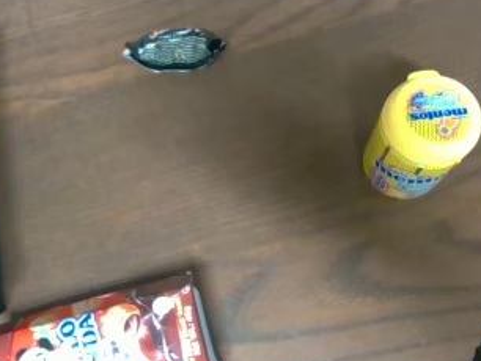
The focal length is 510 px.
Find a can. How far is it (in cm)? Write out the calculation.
Pixel: (426, 132)
Edges: (385, 102), (450, 167)
Apparent size = sqrt((450 - 385)^2 + (167 - 102)^2) = 92 px
True size ≈ 5.3 cm
Distance = focal length * true size / apparent size = 510 * 5.3 / 92 = 29.4 cm
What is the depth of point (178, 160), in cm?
39.9
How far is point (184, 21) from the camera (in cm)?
44.1
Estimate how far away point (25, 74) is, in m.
0.438
